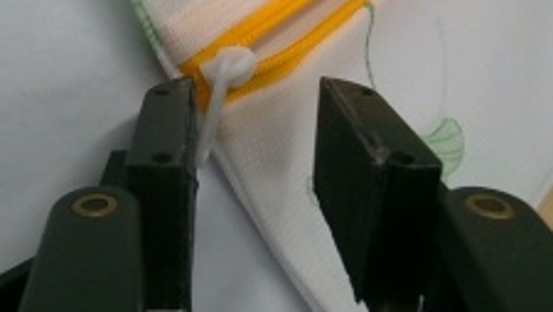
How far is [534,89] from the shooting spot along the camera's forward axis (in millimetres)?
215

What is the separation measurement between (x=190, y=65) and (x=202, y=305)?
0.06 m

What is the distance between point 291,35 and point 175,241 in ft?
0.28

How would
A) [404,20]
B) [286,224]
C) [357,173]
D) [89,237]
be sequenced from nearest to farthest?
[89,237], [357,173], [286,224], [404,20]

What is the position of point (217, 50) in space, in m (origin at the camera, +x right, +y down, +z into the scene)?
(-0.013, -0.024, 0.119)

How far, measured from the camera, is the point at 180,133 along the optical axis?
8.6 cm

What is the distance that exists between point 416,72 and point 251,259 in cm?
8.7

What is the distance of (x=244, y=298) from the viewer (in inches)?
5.43

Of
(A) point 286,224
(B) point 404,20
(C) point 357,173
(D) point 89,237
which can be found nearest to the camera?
(D) point 89,237

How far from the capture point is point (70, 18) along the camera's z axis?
11.2 centimetres

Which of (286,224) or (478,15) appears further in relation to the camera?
(478,15)

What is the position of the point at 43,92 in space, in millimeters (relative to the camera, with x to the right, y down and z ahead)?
(-50, -14, 108)

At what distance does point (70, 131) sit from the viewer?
11.2 centimetres

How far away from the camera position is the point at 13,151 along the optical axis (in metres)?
0.10

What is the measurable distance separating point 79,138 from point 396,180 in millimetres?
69

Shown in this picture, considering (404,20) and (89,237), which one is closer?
(89,237)

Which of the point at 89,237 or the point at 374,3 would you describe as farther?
the point at 374,3

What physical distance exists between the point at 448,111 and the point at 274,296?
0.295 ft

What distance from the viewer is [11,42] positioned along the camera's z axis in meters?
0.10

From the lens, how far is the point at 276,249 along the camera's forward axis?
0.14m

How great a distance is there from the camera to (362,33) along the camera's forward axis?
16.8 cm

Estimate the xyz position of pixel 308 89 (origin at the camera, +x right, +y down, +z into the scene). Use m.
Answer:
(0.008, -0.018, 0.148)

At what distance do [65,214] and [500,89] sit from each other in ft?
0.57
